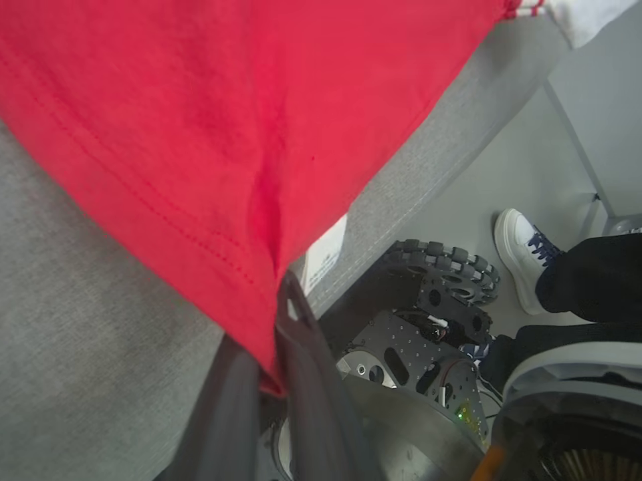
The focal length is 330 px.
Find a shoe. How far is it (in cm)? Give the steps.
Pixel: (529, 252)
Opposite edges: (508, 268), (556, 247)
Apparent size = sqrt((556 - 508)**2 + (268 - 247)**2) = 52 px
True size ~ 12.6 cm
Distance from the camera = focal length * true size / apparent size = 330 * 12.6 / 52 = 80.0 cm
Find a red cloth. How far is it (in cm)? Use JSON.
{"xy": [134, 69], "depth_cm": 11.0}
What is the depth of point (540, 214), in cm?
92.9
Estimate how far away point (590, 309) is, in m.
0.709
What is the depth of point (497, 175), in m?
0.844
